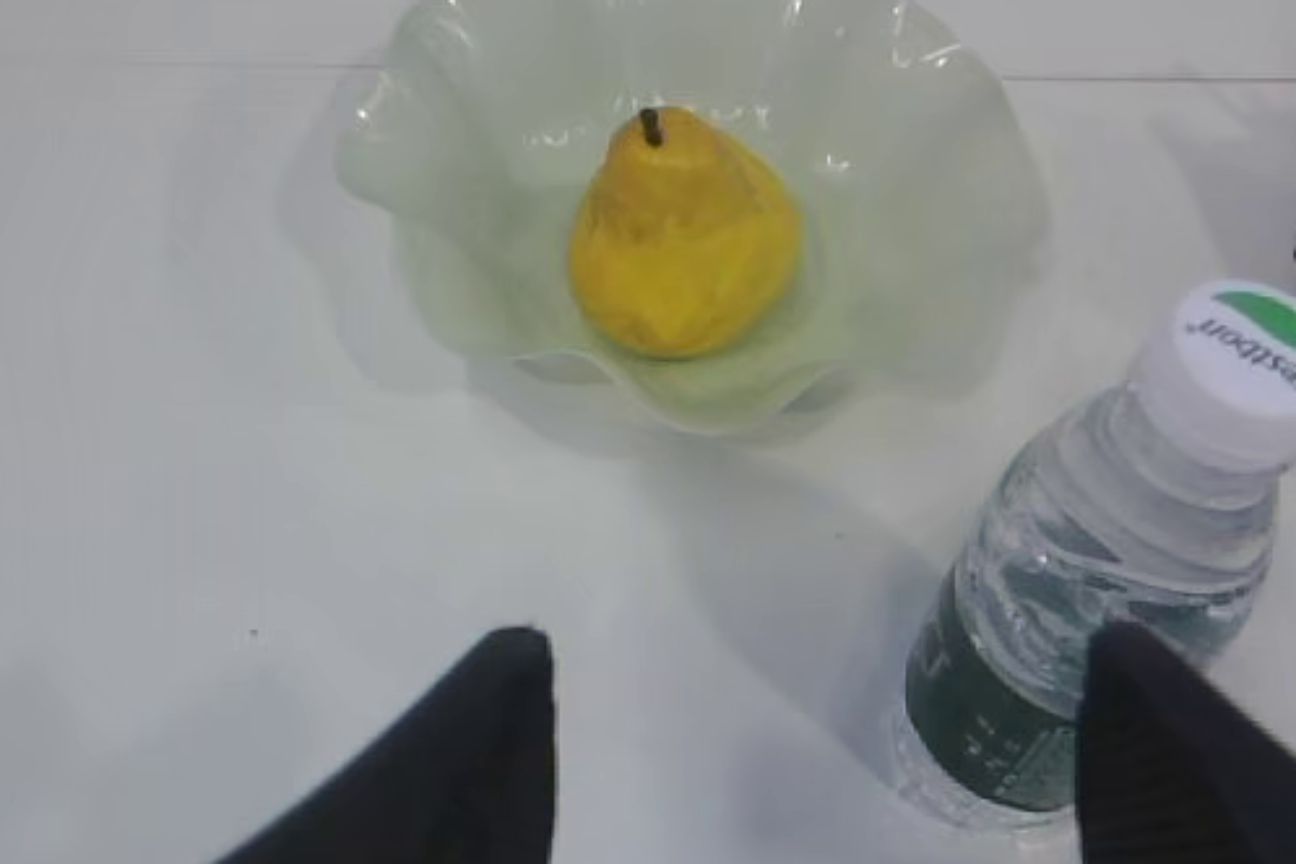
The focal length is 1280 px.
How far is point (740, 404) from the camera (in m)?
0.394
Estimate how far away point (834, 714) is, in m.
0.355
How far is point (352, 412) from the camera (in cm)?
38.9
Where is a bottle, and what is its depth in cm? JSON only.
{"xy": [1133, 513], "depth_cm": 24.1}
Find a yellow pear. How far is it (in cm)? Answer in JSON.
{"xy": [685, 240], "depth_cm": 37.0}
